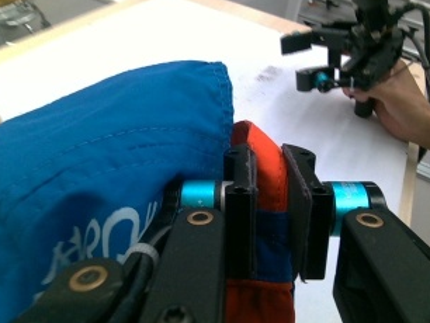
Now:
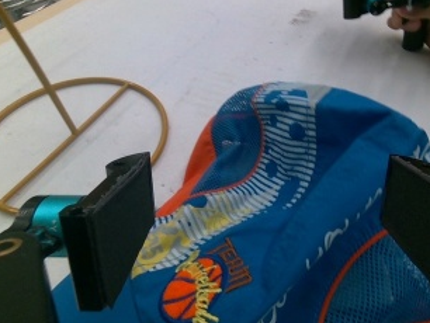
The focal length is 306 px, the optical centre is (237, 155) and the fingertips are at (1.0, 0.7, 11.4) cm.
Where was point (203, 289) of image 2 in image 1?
out of view
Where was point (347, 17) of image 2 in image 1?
[299, 89]
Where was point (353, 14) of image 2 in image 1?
[304, 88]
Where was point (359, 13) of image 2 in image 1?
[309, 87]
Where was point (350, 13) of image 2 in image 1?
[302, 86]
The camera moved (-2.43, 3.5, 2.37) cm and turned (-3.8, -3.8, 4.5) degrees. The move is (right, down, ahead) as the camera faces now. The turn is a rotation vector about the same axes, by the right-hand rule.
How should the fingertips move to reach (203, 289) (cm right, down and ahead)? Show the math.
Same point in image 1: out of view, so can't triangulate
Estimated depth: about 16.5 cm
Right of the camera = (x - centre x) * depth / focal length = (203 - 237) * 16.5 / 306 = -1.8 cm
Down from the camera = (y - centre y) * depth / focal length = (289 - 155) * 16.5 / 306 = 7.2 cm
Offset = (right, down, depth) - fingertips = (-1.8, 7.2, 16.5) - (1.0, 0.7, 11.4) = (-2.8, 6.5, 5.1) cm
If I closed now, would that point be between the fingertips? no
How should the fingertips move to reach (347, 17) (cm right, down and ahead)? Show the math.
Same point in image 1: (299, 89)
Lens distortion: small
Without the rotation = (299, 89) rotated by (3.8, 3.8, -4.5) degrees = (315, 61)
Parallax in y = 61 - 17 = 44 px
Pixels from centre = 61 - 155 = -94 px
Depth = (focal length * move down - pixels from centre * move ahead) / parallax = (306 * 3.5 - (-94) * 2.37) / 44 = (1071 - (-222.78)) / 44 = 1293.78 / 44 = 29.4 cm
Right of the camera: about 10.6 cm
Down from the camera: about -13.4 cm
Offset = (right, down, depth) - fingertips = (10.6, -13.4, 29.4) - (1.0, 0.7, 11.4) = (9.6, -14.1, 18.0) cm
If I closed now, would that point be between the fingertips? no
